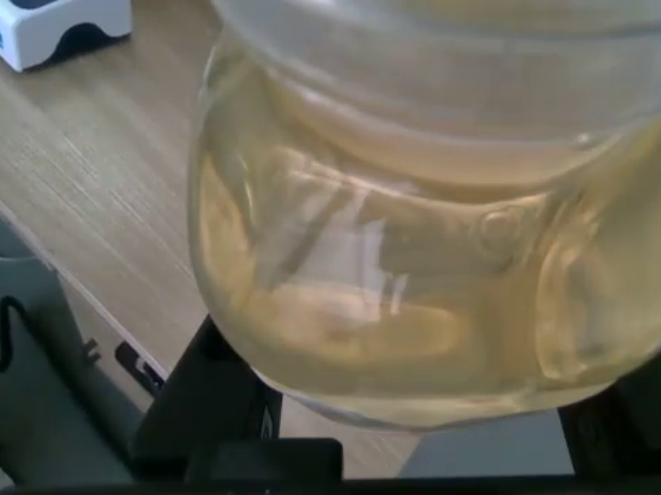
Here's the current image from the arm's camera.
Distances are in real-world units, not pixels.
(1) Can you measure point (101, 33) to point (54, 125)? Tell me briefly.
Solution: Around 10.0 cm.
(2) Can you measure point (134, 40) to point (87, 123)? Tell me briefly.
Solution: Around 11.2 cm.
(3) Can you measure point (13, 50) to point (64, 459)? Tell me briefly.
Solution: Around 78.2 cm.
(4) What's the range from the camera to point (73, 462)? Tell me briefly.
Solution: It's about 87.3 cm away.
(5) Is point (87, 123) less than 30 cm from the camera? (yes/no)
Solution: No
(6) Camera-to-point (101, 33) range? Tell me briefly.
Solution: That's 41.8 cm.
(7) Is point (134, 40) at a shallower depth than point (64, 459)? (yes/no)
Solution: Yes
